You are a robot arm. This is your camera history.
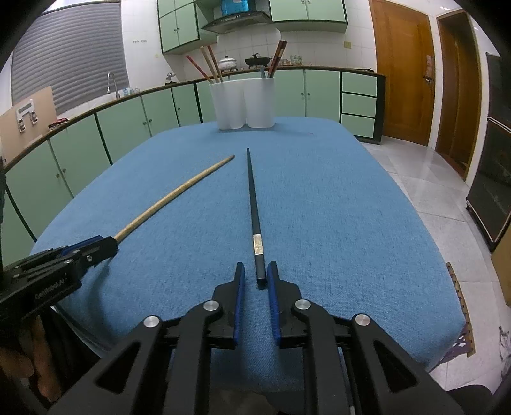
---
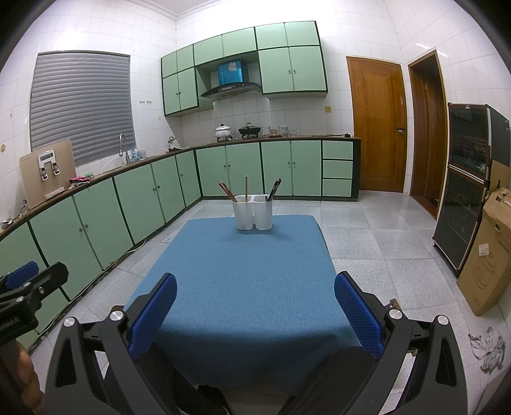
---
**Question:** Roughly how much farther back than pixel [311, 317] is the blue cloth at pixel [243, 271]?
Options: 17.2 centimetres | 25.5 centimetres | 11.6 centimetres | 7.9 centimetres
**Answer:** 17.2 centimetres

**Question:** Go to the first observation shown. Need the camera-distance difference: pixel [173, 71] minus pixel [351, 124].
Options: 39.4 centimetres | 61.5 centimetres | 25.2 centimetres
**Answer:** 39.4 centimetres

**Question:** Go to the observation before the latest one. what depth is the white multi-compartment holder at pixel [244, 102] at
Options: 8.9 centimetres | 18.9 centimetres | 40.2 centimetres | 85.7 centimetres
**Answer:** 40.2 centimetres

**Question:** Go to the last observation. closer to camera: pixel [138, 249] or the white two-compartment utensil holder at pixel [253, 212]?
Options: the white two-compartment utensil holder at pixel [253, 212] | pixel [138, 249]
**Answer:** the white two-compartment utensil holder at pixel [253, 212]

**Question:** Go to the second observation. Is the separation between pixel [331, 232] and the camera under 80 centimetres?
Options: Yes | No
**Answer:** No

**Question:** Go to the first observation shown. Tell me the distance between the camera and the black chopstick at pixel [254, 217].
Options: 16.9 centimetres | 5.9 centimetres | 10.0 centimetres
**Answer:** 16.9 centimetres

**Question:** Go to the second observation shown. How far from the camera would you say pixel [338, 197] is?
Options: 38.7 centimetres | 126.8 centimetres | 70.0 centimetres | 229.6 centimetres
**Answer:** 229.6 centimetres

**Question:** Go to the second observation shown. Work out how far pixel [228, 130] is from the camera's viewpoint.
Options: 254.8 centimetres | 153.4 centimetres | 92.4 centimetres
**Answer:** 254.8 centimetres

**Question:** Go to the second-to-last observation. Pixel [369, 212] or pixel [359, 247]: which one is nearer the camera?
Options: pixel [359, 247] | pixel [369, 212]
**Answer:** pixel [359, 247]

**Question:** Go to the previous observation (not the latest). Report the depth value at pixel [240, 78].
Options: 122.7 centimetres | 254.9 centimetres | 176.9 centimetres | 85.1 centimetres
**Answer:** 176.9 centimetres

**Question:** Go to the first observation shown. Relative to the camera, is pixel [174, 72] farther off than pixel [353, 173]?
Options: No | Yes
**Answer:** Yes

